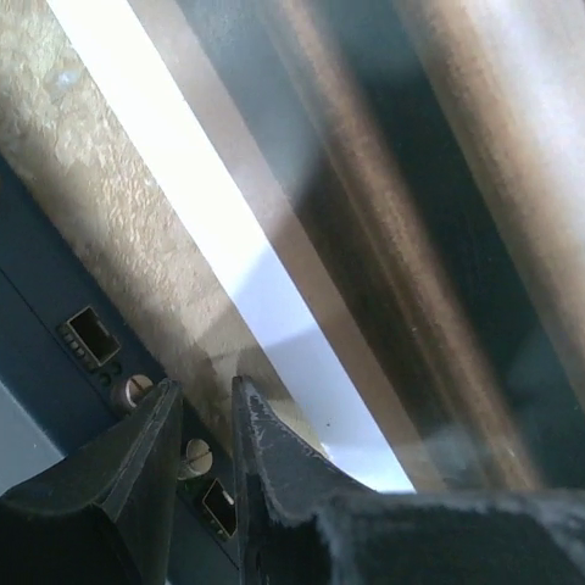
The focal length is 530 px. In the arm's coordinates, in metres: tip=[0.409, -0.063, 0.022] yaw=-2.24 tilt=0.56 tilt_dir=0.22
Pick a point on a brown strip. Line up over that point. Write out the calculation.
Brown strip: at (380, 201)
Where the gripper would land: (216, 377)
Error right in the image: about 0.040 m
Error up in the image: about 0.059 m
Image right, in the arm's axes = (cos(yaw), sin(yaw)) = (cos(-2.24), sin(-2.24)) = (-0.620, -0.784)
Image up, in the arm's axes = (-sin(yaw), cos(yaw)) = (0.784, -0.620)
Move = error right * image right + error up * image up = 0.040 * (-0.620, -0.784) + 0.059 * (0.784, -0.620) = (0.021, -0.068) m
New position = tip + move = (0.409, -0.063) + (0.021, -0.068) = (0.430, -0.131) m
Distance to move = sqrt(0.021^2 + (-0.068)^2) = 0.071 m
Lined up before the move (within 0.02 m)? 0.071 >= 0.02, so no
